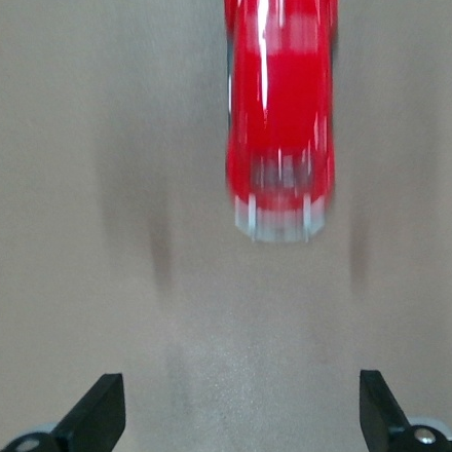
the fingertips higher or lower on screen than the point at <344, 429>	higher
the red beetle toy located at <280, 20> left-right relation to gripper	right
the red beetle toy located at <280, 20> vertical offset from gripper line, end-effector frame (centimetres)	up: 13.6
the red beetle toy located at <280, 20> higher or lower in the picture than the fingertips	higher
